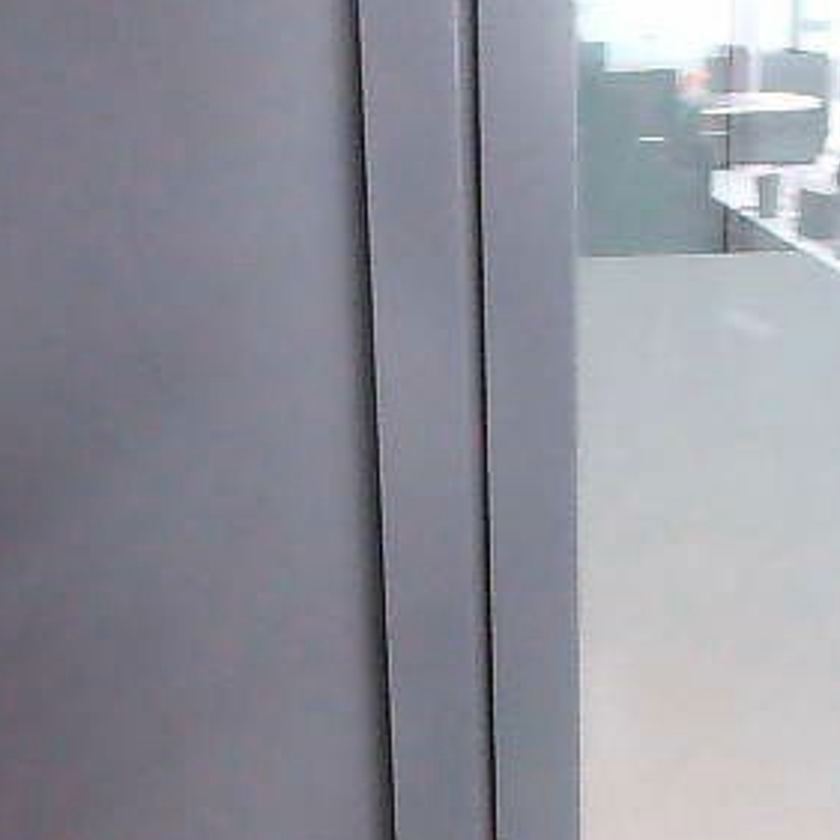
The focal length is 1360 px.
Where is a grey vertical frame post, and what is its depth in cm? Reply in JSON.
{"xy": [536, 820], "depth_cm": 40.2}
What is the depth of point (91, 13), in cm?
34.8
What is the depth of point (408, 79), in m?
0.339
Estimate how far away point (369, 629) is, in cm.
39.0
